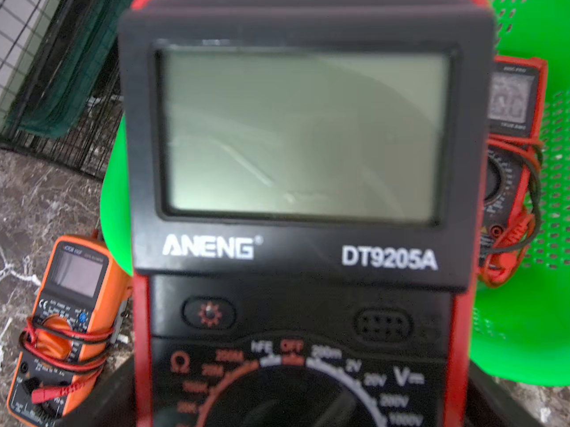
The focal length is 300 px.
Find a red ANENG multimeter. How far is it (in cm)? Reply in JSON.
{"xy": [307, 81], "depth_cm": 5.6}
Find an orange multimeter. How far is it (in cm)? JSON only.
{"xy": [68, 333], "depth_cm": 28.2}
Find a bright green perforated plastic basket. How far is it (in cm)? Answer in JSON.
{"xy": [567, 322], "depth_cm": 18.3}
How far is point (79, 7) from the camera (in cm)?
25.4
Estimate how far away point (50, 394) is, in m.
0.275
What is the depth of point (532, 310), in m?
0.205
